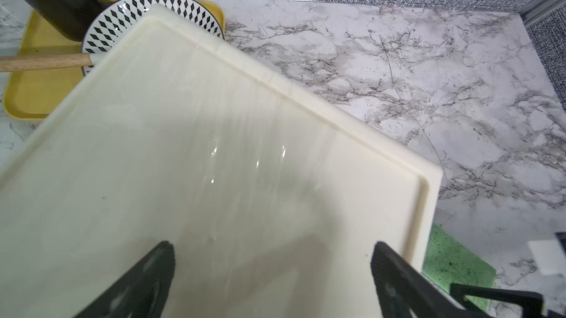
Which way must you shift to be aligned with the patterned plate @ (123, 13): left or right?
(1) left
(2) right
1
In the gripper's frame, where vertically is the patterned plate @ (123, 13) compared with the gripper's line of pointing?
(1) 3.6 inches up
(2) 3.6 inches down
1
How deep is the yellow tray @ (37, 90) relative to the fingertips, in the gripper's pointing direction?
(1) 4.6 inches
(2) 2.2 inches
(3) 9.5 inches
3
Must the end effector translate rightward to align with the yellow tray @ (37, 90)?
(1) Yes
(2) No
2
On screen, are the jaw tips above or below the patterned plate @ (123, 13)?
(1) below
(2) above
1
